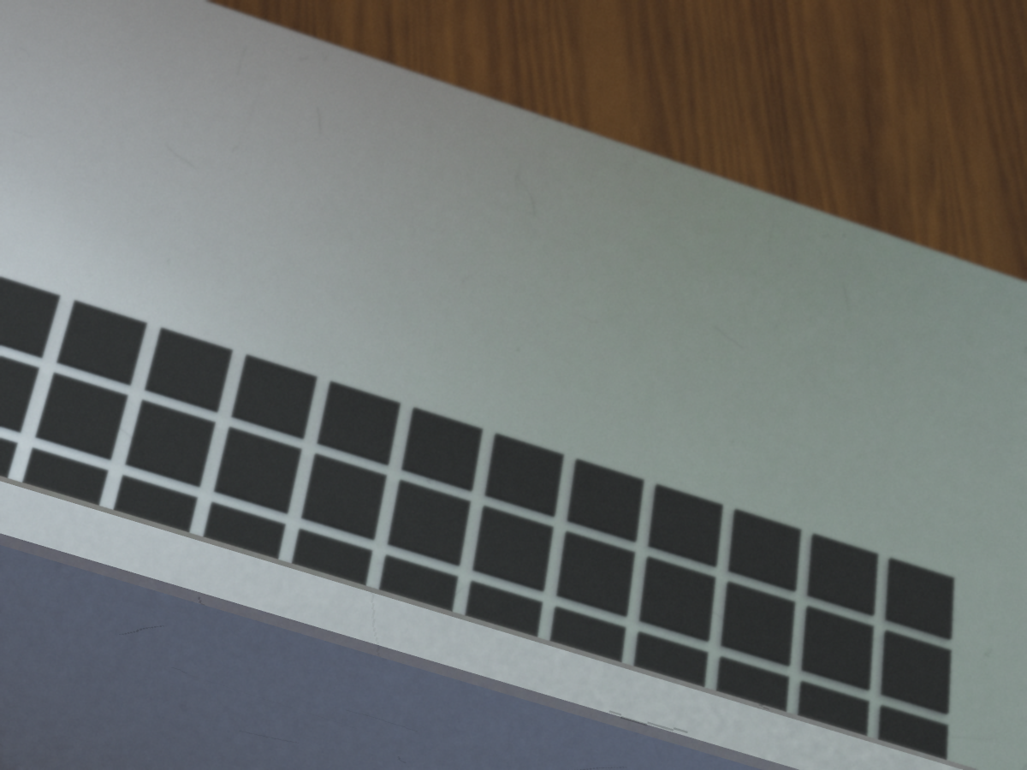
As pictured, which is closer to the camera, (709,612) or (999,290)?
(709,612)

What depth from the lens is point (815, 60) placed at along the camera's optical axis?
70.3 cm

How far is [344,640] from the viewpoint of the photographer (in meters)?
0.32

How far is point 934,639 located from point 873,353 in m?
0.07

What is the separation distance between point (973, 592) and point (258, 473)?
0.17m

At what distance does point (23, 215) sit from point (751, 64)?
0.21 meters

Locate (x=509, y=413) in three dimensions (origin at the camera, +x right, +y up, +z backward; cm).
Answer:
(-0.1, -0.6, -59.4)

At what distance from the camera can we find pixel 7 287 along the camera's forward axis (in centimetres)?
56.6

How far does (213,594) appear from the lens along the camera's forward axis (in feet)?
1.02

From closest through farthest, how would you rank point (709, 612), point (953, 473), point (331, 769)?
point (331, 769) → point (709, 612) → point (953, 473)

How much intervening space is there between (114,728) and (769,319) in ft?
0.98

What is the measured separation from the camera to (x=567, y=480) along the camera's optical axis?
590 millimetres

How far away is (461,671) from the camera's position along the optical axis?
31.8 cm

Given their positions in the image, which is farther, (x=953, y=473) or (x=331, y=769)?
(x=953, y=473)

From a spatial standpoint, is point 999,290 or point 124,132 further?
point 999,290

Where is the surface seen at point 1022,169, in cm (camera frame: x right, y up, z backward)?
(13.3, 5.6, -70.8)

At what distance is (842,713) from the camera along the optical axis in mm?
582

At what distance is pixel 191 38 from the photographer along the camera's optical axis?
61.9 centimetres

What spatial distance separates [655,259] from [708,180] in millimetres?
31

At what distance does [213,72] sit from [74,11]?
3.4 centimetres

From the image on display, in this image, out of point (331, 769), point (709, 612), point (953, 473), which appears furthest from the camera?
point (953, 473)

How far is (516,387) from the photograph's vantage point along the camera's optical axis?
599 mm

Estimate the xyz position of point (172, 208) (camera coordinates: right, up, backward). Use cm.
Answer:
(-7.5, 3.9, -59.2)
